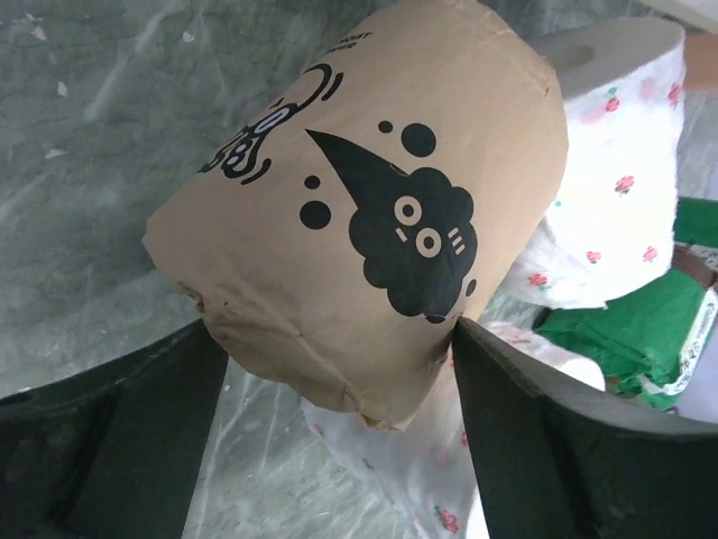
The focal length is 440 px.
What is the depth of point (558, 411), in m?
0.075
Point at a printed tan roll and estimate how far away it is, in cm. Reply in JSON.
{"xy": [365, 216], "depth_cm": 11.3}
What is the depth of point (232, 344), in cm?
11.6
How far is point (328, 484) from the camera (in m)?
0.272
